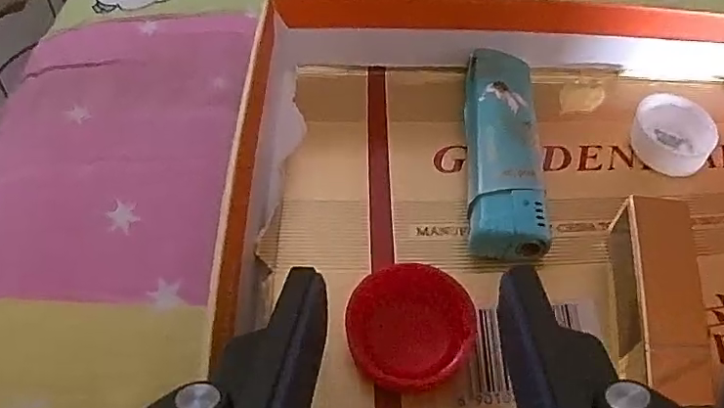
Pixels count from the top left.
Query: When shrinking the frame from the left edge only, which survives the crop longest, the white cap at 675,135 or the red bottle cap at 409,316?
Result: The white cap
Query: Moving the white cap at 675,135 which way, right or left, would make it less off-centre in the picture?
Result: Left
